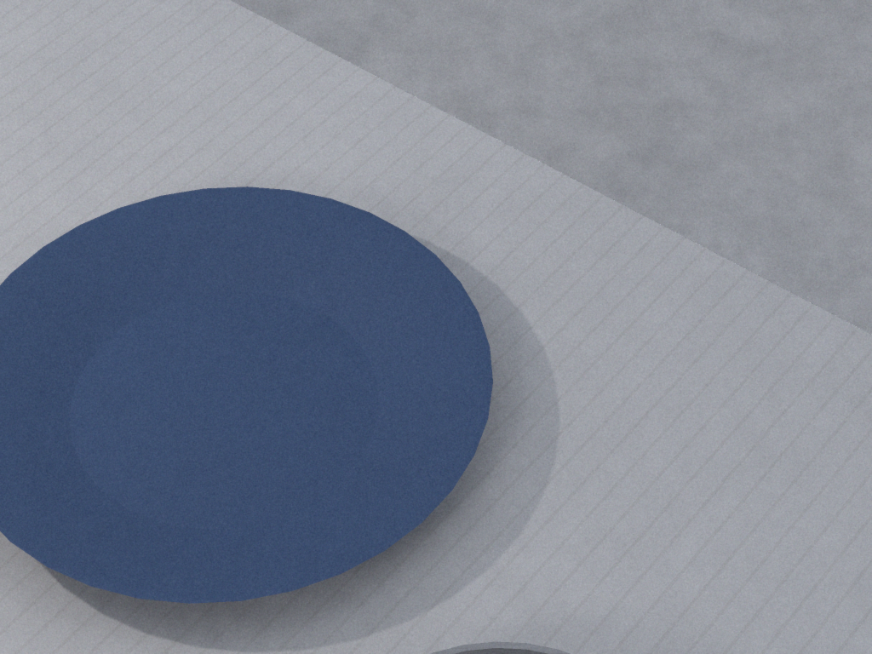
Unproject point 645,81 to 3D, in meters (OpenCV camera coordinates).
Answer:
(0.259, -0.304, 2.528)

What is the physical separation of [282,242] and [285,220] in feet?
0.039

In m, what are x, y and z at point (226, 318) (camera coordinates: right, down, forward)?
(-0.103, -0.004, 1.006)

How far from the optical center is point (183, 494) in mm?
933

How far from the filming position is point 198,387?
97.6 cm

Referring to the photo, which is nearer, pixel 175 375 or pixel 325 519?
pixel 325 519

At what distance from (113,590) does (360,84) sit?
0.366 m

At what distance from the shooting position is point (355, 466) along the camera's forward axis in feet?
3.094

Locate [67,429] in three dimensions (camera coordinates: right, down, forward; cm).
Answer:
(-17.3, 4.8, 95.9)

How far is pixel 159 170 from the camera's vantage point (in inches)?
42.61

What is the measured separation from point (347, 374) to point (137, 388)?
0.330 feet

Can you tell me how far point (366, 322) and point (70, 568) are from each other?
201 millimetres

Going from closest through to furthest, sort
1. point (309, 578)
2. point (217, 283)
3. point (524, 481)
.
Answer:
point (309, 578) < point (524, 481) < point (217, 283)

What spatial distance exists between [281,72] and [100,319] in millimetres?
206

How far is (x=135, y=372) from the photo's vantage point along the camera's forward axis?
0.983 metres

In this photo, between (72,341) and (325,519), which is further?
(72,341)

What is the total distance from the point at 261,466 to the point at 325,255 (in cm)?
12.9

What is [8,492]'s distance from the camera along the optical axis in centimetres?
91.7

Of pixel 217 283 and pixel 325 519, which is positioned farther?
pixel 217 283

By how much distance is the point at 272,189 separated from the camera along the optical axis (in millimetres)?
1037

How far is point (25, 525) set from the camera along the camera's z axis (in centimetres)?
90.2

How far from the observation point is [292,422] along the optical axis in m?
0.961

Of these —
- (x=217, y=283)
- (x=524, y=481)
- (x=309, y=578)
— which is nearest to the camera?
(x=309, y=578)
